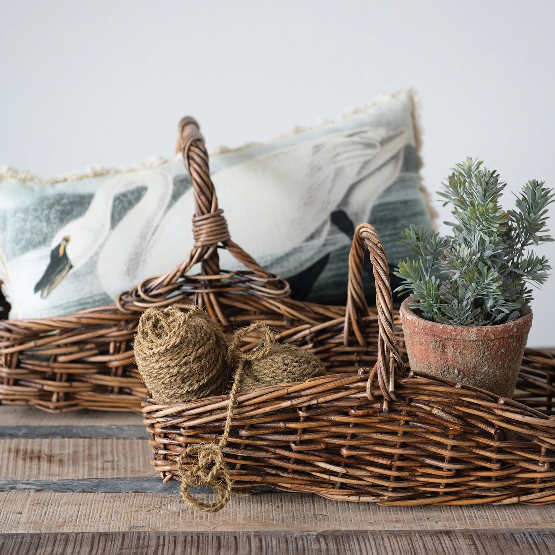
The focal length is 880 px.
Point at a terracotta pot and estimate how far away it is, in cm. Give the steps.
Position in the image: (466, 350)
Opposite edges: (405, 338), (521, 361)
Size in the image = √((521 − 405)² + (361 − 338)²) = 118 px
Physical size ≈ 12.4 cm
Distance = focal length × physical size ÷ size in the image = 880 × 12.4 ÷ 118 = 92.5 cm
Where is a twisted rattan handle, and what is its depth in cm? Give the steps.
Position in the image: (381, 305)
Opposite edges: (361, 224), (385, 400)
Size in the image = √((385 − 361)² + (400 − 224)²) = 178 px
Physical size ≈ 17.6 cm
Distance = focal length × physical size ÷ size in the image = 880 × 17.6 ÷ 178 = 87.0 cm
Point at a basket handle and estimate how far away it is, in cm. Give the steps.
Position in the image: (202, 246)
Opposite edges: (197, 123), (199, 304)
Size in the image = √((199 − 197)² + (304 − 123)²) = 181 px
Physical size ≈ 22.3 cm
Distance = focal length × physical size ÷ size in the image = 880 × 22.3 ÷ 181 = 108.4 cm
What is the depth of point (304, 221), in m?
1.252
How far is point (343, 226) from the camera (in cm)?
126.2
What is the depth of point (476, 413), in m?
0.861
